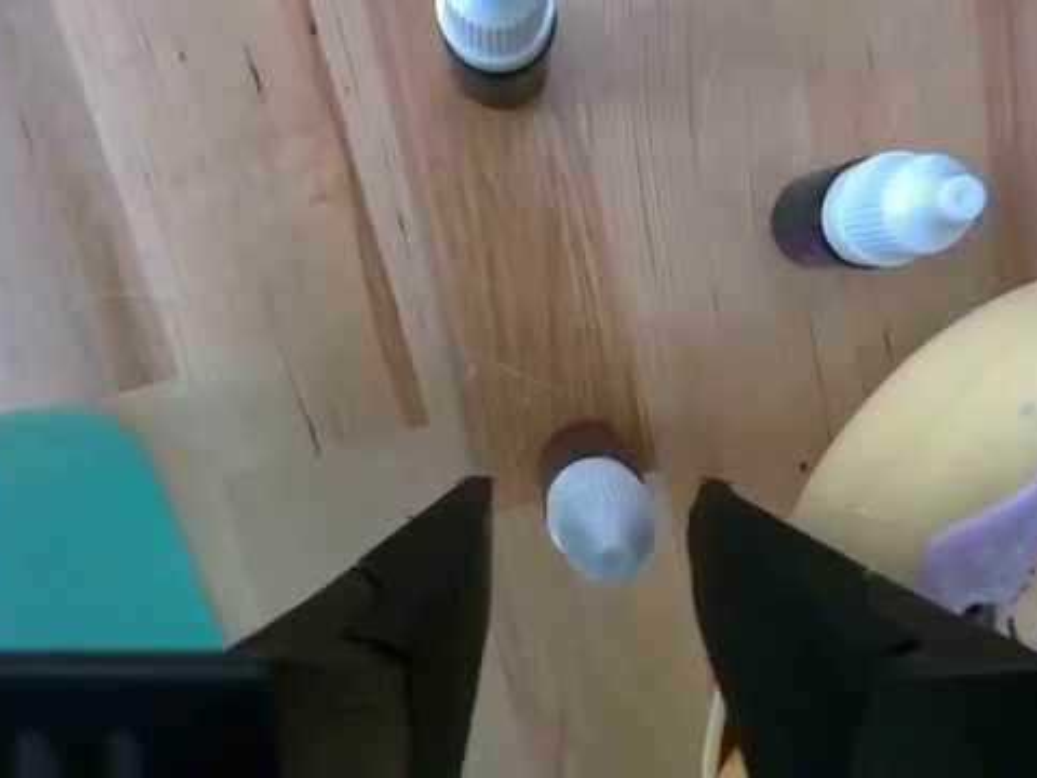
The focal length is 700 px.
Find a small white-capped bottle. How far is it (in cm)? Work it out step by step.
Pixel: (876, 212)
Endpoints: (879, 154), (879, 266)
Size in the image = 266 - 154 = 112 px
Actual size ≈ 1.7 cm
Distance = focal length · actual size / size in the image = 700 · 1.7 / 112 = 10.6 cm
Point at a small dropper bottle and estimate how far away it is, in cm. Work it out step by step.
Pixel: (482, 46)
Endpoints: (448, 55), (549, 55)
Size in the image = 549 - 448 = 101 px
Actual size ≈ 1.6 cm
Distance = focal length · actual size / size in the image = 700 · 1.6 / 101 = 11.1 cm
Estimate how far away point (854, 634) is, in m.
0.063
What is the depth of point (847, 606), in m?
0.068
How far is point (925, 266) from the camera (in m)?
0.141
